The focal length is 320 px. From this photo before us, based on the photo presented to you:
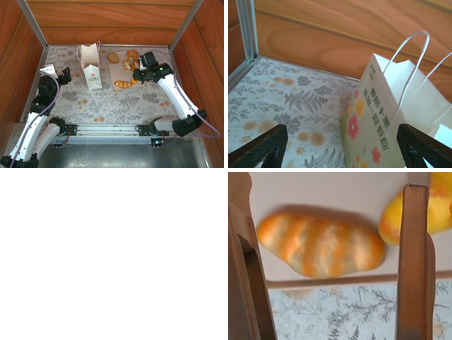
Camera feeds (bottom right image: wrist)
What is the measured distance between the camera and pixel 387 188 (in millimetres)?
327

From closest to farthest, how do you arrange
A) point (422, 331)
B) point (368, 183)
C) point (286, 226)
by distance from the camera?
point (422, 331) → point (286, 226) → point (368, 183)

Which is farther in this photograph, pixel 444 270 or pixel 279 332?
pixel 279 332

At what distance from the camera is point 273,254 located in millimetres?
321

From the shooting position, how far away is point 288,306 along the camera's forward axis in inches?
13.31

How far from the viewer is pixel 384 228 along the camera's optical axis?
0.304 meters

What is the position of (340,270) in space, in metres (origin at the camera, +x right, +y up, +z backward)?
(0.000, -0.013, -0.301)

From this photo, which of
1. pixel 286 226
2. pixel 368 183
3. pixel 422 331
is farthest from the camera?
pixel 368 183

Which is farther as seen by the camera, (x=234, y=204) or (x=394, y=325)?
(x=394, y=325)

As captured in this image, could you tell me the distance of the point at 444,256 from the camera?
0.314 metres

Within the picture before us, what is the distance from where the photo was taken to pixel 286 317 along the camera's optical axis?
0.338 metres

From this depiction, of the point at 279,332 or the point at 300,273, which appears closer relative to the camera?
the point at 300,273

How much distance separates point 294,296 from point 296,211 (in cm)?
9.1

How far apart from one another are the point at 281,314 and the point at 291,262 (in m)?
0.066

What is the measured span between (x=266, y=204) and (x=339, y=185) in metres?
0.081

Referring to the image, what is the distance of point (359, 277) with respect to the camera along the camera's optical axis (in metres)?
0.324

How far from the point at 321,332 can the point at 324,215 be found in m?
0.122

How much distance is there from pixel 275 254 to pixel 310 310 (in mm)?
69

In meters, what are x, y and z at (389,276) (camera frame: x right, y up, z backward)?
(0.049, -0.021, -0.320)

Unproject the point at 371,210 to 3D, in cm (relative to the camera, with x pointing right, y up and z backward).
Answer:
(3.2, 4.6, -32.8)

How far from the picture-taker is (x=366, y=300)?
0.326m

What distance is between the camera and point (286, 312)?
13.30 inches
